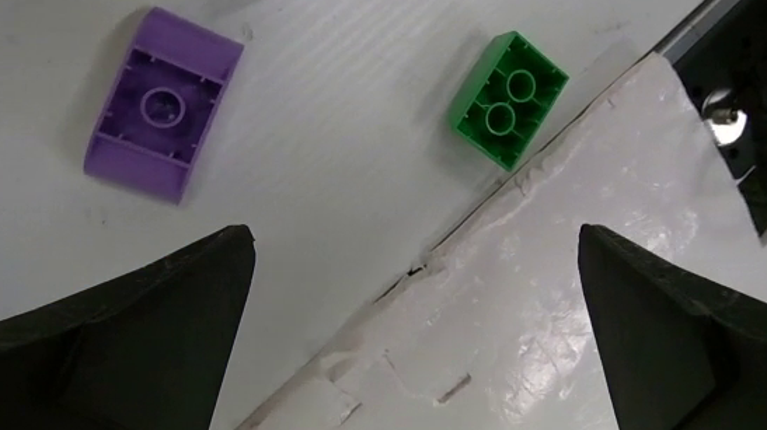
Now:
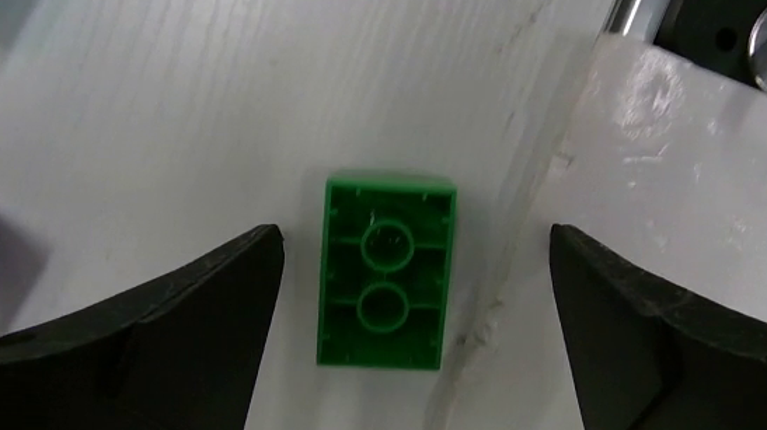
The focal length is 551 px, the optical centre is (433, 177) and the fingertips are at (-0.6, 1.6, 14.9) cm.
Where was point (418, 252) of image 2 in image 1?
[531, 100]
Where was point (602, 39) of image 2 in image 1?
[652, 54]
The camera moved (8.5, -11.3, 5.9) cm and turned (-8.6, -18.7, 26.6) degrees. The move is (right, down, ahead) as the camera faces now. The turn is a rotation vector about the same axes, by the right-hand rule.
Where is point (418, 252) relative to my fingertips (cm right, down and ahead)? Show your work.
Same point in image 1: (531, 100)
Lens distortion: small
Corrected for the turn = (531, 100) rotated by (8.6, 18.7, -26.6) degrees = (662, -85)
Parallax in y = -85 - 252 = -337 px
Pixels from centre = -85 - 177 = -262 px
Depth = (focal length × move down - pixels from centre × move ahead) / parallax = (551 × (-11.3) - (-262) × 5.9) / (-337) = (-6226.3 - (-1545.8)) / (-337) = -4680.5 / (-337) = 13.9 cm
Right of the camera = (x - centre x) × depth / focal length = (418 - 433) × 13.9 / 551 = -0.4 cm
Down from the camera = (y - centre y) × depth / focal length = (252 - 177) × 13.9 / 551 = 1.9 cm
Offset = (right, down, depth) - fingertips = (-0.4, 1.9, 13.9) - (-0.6, 1.6, 14.9) = (0.2, 0.3, -1.0) cm
Would closing now pinch that exact spot? yes
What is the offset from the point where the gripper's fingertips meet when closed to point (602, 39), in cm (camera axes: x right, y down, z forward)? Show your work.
Same point in image 1: (652, 54)
Lens distortion: small
Corrected for the turn = (652, 54) rotated by (8.6, 18.7, -26.6) degrees = (788, -228)
Parallax in y = -228 - 39 = -267 px
Pixels from centre = -228 - 177 = -405 px
Depth = (focal length × move down - pixels from centre × move ahead) / parallax = (551 × (-11.3) - (-405) × 5.9) / (-267) = (-6226.3 - (-2389.5)) / (-267) = -3836.8 / (-267) = 14.4 cm
Right of the camera = (x - centre x) × depth / focal length = (602 - 433) × 14.4 / 551 = 4.4 cm
Down from the camera = (y - centre y) × depth / focal length = (39 - 177) × 14.4 / 551 = -3.6 cm
Offset = (right, down, depth) - fingertips = (4.4, -3.6, 14.4) - (-0.6, 1.6, 14.9) = (5.0, -5.2, -0.5) cm
Would closing now pinch that exact spot? no
